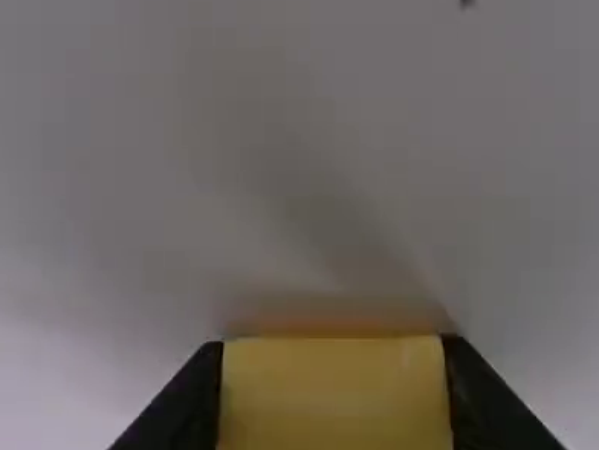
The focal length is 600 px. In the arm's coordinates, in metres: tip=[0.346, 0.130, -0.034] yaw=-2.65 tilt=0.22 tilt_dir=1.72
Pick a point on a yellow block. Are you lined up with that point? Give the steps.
Yellow block: at (335, 430)
Where the gripper would land: (340, 373)
Error right in the image: about 0.000 m
Error up in the image: about 0.006 m (measured parallel to the ground, though from here the point appears below the landing spot)
Image right, in the arm's axes = (cos(yaw), sin(yaw)) = (cos(-2.65), sin(-2.65)) = (-0.882, -0.472)
Image up, in the arm's axes = (-sin(yaw), cos(yaw)) = (0.472, -0.882)
Move = error right * image right + error up * image up = 0.000 * (-0.882, -0.472) + 0.006 * (0.472, -0.882) = (0.003, -0.005) m
Goal = tip + move = (0.346, 0.130) + (0.003, -0.005) = (0.349, 0.125) m
Distance to move = sqrt(0.003^2 + (-0.005)^2) = 0.006 m
Lined up (within 0.02 m)? 0.006 < 0.02, so yes
